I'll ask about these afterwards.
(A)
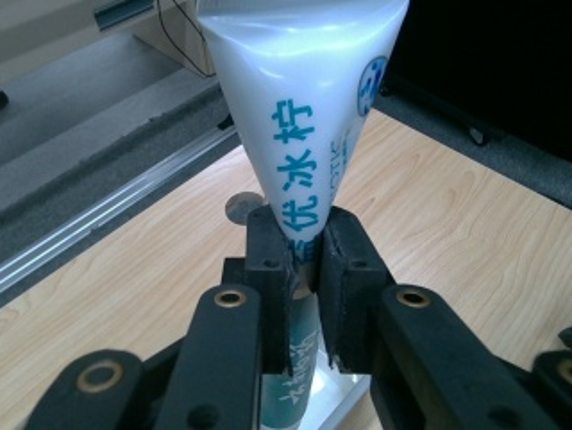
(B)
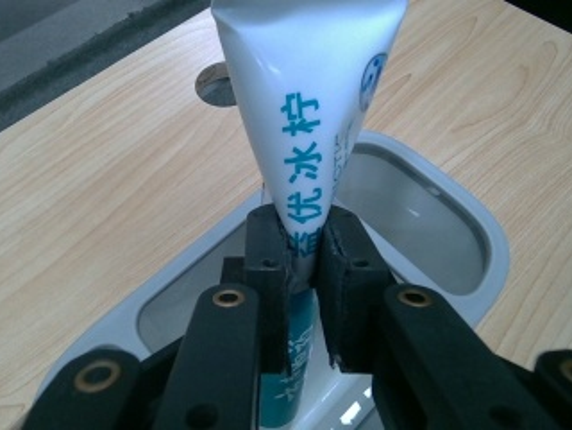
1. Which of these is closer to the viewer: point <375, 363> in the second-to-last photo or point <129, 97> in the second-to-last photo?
point <375, 363> in the second-to-last photo
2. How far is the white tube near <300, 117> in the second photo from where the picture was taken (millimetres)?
74 millimetres
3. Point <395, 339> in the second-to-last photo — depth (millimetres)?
67 millimetres
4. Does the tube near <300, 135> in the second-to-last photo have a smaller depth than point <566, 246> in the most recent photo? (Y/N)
Y
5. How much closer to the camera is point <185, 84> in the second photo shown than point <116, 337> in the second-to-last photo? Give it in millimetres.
47 millimetres
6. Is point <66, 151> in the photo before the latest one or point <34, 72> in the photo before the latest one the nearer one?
point <66, 151> in the photo before the latest one
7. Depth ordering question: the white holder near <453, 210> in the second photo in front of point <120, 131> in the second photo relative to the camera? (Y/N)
Y
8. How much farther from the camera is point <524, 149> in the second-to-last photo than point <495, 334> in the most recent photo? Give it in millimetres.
1130 millimetres
